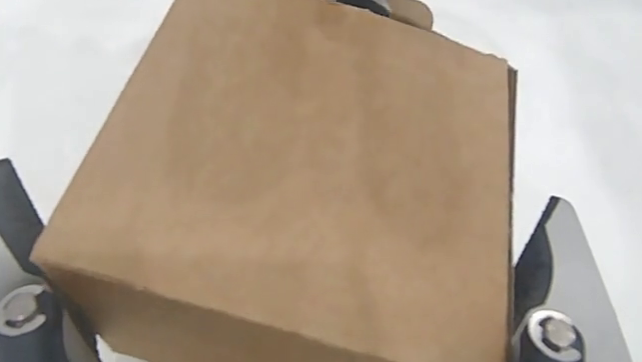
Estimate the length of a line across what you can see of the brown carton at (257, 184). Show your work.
Physical size ~ 8.2 cm
Edges: (97, 137), (509, 259)
Size in the image = sqrt((509 - 97)**2 + (259 - 137)**2) = 430 px
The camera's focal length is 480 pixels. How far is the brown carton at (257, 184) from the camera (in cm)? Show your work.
Distance from the camera = focal length * physical size / size in the image = 480 * 8.2 / 430 = 9.2 cm
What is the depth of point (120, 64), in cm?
19.3
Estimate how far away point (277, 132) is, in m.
0.095
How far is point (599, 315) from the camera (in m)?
0.090
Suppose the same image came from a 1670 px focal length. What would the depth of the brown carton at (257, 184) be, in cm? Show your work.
Distance from the camera = focal length * physical size / size in the image = 1670 * 8.2 / 430 = 31.8 cm
